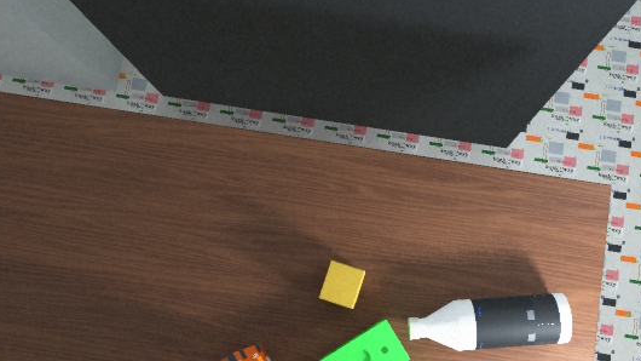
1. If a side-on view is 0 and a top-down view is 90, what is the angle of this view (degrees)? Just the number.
77
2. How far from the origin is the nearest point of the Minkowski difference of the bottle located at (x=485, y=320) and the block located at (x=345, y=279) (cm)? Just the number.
7.7
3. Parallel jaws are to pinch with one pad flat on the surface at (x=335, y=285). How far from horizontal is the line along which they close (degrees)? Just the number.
90
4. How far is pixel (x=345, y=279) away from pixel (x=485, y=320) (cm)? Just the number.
19.7
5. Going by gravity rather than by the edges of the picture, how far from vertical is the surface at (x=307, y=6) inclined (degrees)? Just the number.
0
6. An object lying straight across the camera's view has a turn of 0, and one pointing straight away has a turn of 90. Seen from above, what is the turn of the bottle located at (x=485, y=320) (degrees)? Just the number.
3
